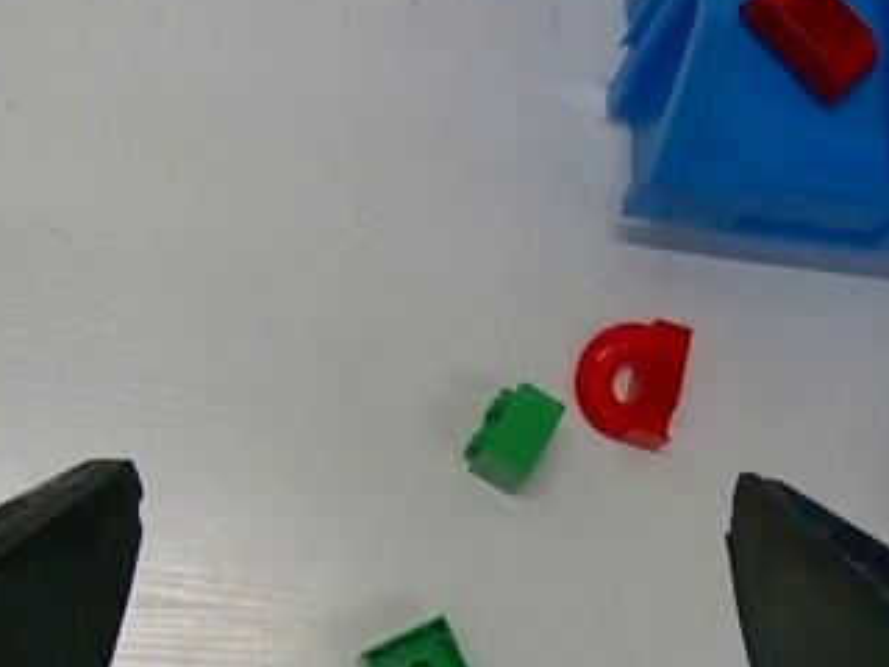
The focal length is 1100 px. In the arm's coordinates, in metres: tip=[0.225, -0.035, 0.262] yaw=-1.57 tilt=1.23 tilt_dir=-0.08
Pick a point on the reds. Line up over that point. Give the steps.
Reds: at (809, 31)
Where the gripper would land: (300, 653)
Error right in the picture ≈ 0.209 m
Error up in the picture ≈ 0.274 m
Picture right, in the arm's axes = (cos(yaw), sin(yaw)) = (cos(-1.57), sin(-1.57)) = (0.001, -1.000)
Picture up, in the arm's axes = (-sin(yaw), cos(yaw)) = (1.000, 0.001)
Move = error right × picture right + error up × picture up = 0.209 × (0.001, -1.000) + 0.274 × (1.000, 0.001) = (0.274, -0.209) m
New position = tip + move = (0.225, -0.035) + (0.274, -0.209) = (0.499, -0.244) m
Length of the move = √(0.274² + (-0.209)²) = 0.345 m
Lined up before moving (within 0.02 m)? 0.345 ≥ 0.02, so no
